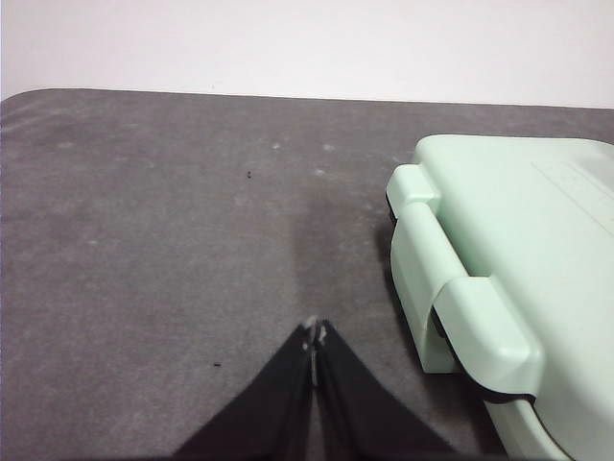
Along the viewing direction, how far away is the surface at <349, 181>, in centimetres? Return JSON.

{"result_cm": 45.5}

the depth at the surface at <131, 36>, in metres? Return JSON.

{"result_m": 0.623}

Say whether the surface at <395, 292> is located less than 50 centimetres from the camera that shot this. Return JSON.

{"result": true}

